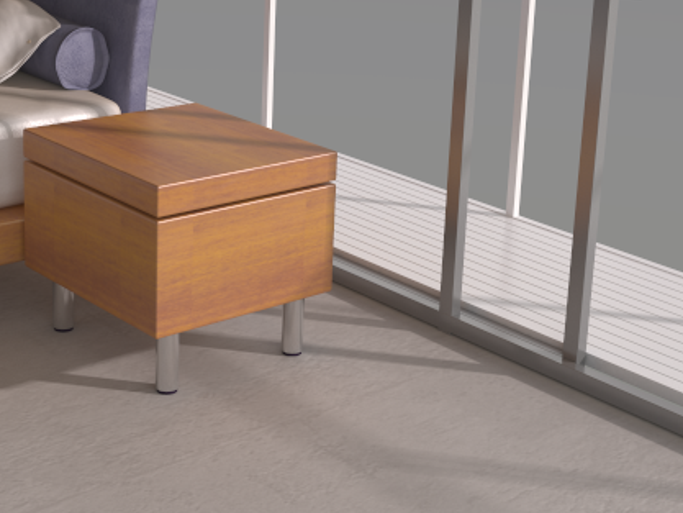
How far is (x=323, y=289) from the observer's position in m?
3.88

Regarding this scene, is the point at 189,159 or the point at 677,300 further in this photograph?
the point at 677,300

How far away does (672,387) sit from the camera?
3.65 meters

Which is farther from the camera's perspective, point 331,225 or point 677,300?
point 677,300

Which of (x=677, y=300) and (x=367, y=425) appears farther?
(x=677, y=300)

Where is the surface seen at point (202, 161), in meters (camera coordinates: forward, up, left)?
(3.63, 0.24, 0.35)

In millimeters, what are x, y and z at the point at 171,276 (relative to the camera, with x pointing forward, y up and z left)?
(3517, -45, 409)

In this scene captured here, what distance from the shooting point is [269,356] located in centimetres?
392

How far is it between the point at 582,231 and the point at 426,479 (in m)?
0.81

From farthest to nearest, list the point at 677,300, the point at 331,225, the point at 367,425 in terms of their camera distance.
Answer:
the point at 677,300, the point at 331,225, the point at 367,425

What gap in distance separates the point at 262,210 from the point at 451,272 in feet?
2.18

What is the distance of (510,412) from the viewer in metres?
3.66

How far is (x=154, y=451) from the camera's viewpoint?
339 centimetres

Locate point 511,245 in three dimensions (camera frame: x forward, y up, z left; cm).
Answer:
(463, 4, -54)

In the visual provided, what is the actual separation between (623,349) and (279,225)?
0.97m

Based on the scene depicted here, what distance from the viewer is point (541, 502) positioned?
3235mm

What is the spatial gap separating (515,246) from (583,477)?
1.38 m

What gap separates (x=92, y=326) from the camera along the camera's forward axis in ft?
13.3

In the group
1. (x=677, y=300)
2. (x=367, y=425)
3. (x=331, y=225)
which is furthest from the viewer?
(x=677, y=300)

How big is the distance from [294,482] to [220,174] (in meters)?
0.77

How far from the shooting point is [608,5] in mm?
3501

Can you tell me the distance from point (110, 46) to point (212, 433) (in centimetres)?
138

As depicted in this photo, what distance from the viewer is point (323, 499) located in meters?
3.21
